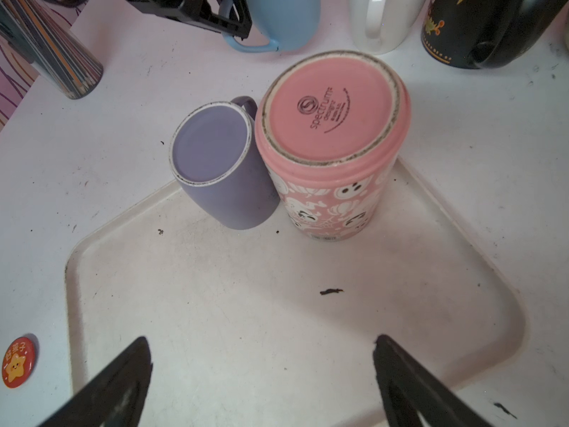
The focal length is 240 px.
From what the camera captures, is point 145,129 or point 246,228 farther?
point 145,129

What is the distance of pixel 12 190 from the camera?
0.348m

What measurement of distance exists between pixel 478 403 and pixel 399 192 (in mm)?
152

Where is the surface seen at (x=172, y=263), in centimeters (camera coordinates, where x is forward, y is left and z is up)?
(25.1, 12.4, -5.2)

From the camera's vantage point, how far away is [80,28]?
47.3cm

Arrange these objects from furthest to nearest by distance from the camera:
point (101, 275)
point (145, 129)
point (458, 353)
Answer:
point (145, 129)
point (101, 275)
point (458, 353)

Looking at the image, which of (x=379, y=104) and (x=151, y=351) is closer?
(x=379, y=104)

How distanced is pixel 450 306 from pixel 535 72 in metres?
0.223

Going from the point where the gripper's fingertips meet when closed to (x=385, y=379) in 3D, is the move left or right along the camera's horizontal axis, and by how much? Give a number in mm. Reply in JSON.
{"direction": "right", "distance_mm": 48}

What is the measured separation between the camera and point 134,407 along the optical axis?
3.02 inches

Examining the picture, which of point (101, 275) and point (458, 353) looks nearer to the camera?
point (458, 353)

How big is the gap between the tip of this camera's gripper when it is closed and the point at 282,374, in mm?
132

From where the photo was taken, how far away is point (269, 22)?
0.809ft

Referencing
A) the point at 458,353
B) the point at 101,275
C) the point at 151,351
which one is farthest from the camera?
the point at 101,275

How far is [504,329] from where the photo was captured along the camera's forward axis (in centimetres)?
18.8

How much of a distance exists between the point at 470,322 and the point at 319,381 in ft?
0.394

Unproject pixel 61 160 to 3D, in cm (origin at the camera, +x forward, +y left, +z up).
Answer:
(34.6, 35.9, 8.0)

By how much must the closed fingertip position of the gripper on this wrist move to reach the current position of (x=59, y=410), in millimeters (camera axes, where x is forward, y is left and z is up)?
(-38, 47, 2)

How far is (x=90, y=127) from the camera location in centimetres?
35.7

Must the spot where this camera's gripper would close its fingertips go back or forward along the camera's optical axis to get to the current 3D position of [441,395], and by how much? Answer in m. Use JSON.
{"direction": "back", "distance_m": 0.025}

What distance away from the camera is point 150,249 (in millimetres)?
262

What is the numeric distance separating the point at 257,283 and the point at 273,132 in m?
0.142

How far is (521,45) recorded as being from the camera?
18.7 cm

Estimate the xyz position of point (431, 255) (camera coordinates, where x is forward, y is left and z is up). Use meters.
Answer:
(0.212, -0.119, -0.032)

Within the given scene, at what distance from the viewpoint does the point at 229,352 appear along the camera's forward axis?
213 mm

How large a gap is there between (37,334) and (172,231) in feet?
0.672

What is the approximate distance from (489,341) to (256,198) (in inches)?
7.74
